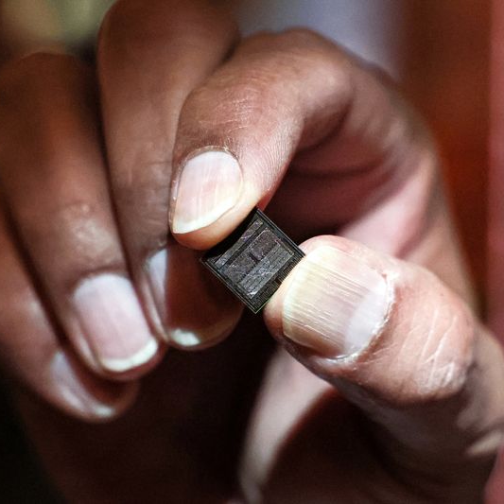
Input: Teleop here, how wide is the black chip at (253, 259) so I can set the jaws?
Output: 1.0 cm
